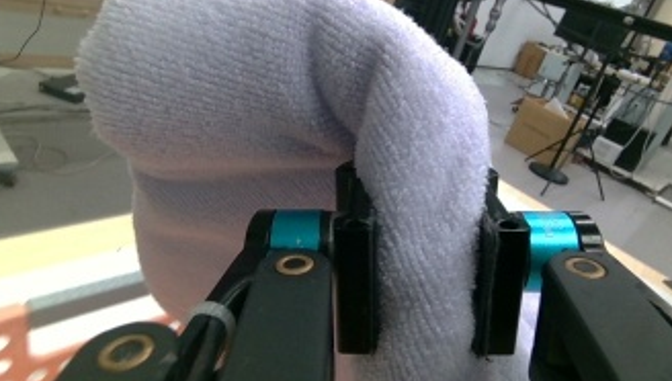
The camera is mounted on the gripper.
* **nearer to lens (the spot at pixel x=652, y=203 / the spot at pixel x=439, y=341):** the spot at pixel x=439, y=341
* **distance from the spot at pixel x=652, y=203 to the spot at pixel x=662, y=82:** 4.0 feet
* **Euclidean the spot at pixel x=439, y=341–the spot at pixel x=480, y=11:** 13.5 feet
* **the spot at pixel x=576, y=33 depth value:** 10.6 feet
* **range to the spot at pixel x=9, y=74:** 6.9 feet
